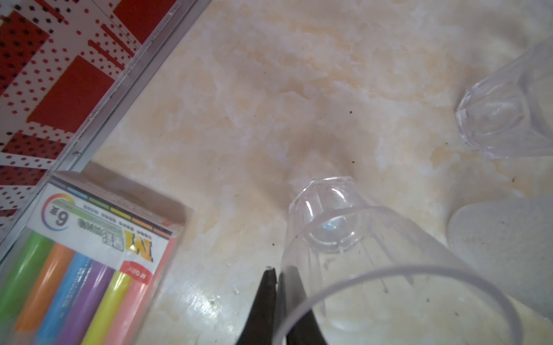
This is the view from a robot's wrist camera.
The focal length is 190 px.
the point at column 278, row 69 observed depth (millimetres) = 175
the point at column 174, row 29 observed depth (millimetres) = 226
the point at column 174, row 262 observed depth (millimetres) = 157
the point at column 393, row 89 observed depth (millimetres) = 178
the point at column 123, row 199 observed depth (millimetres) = 148
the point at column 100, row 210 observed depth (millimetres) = 139
